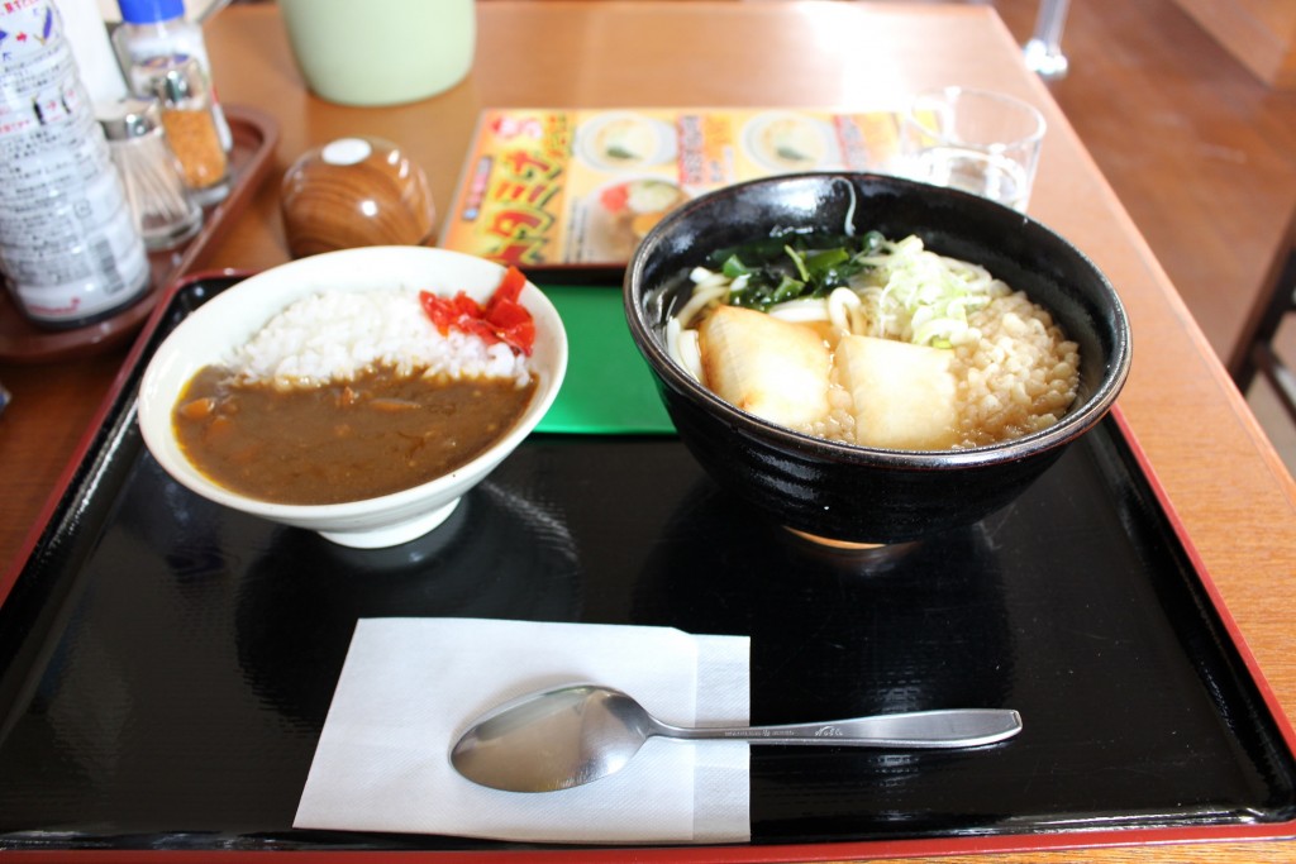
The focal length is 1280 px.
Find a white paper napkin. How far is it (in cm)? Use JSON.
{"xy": [506, 664], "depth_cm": 43.8}
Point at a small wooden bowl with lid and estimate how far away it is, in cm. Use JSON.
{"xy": [356, 199], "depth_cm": 60.4}
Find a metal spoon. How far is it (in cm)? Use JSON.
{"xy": [625, 726], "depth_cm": 41.1}
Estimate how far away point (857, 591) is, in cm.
46.3
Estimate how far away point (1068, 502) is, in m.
0.496
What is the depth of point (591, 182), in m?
0.709
